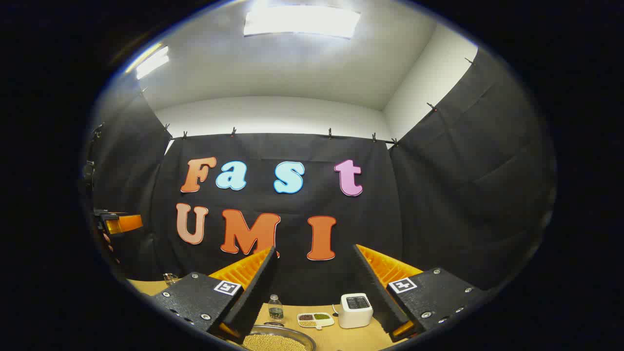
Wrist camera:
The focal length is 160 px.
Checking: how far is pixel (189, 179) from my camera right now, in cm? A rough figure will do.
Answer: 76 centimeters.
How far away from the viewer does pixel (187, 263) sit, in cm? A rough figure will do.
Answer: 62 centimeters.
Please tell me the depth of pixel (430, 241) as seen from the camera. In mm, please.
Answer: 616 millimeters.
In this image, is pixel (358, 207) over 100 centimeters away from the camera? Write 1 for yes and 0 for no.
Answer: 0
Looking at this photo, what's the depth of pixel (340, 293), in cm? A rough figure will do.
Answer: 67 centimeters.
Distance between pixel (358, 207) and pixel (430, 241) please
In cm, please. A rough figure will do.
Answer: 46 centimeters.
